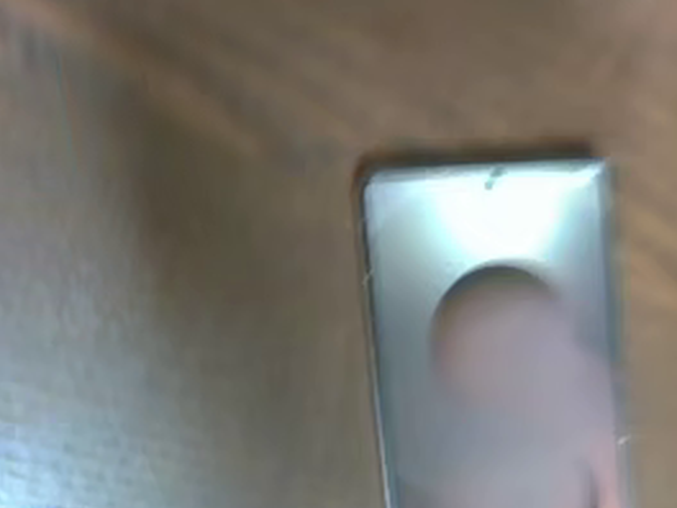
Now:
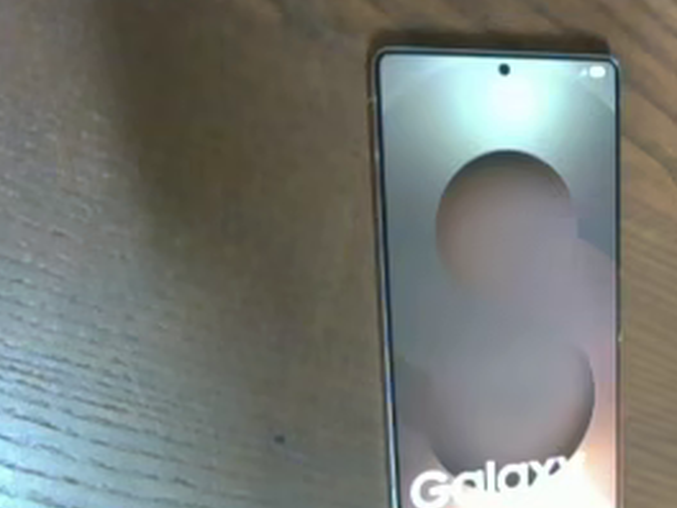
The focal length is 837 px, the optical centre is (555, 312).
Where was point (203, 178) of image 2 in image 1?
[193, 316]
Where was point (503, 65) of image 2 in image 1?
[488, 181]
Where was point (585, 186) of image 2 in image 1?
[576, 292]
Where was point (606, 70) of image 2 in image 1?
[591, 177]
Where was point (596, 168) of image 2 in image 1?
[586, 274]
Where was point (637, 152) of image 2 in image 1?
[628, 250]
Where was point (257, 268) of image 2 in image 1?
[251, 400]
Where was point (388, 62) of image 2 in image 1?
[374, 188]
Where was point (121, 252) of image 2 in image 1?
[114, 397]
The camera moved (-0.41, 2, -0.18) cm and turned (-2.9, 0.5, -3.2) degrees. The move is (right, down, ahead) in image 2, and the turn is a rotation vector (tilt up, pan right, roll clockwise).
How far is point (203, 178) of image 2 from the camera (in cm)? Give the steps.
Same point in image 1: (193, 316)
Lens distortion: small
Corrected for the turn = (193, 316) rotated by (2.9, -0.5, 3.2) degrees = (185, 253)
Parallax in y = 253 − 178 = 75 px
Pixels from centre = 253 − 312 = -59 px
Depth = (focal length × move down − pixels from centre × move ahead) ÷ parallax = (837 × 2 − (-59) × (-0.18)) ÷ 75 = (1674 − 10.62) ÷ 75 = 1663.38 ÷ 75 = 22.2 cm
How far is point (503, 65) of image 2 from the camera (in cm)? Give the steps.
Same point in image 1: (488, 181)
Lens distortion: small
Corrected for the turn = (488, 181) rotated by (2.9, -0.5, 3.2) degrees = (489, 133)
Parallax in y = 133 − 65 = 68 px
Pixels from centre = 133 − 312 = -179 px
Depth = (focal length × move down − pixels from centre × move ahead) ÷ parallax = (837 × 2 − (-179) × (-0.18)) ÷ 68 = (1674 − 32.22) ÷ 68 = 1641.78 ÷ 68 = 24.1 cm
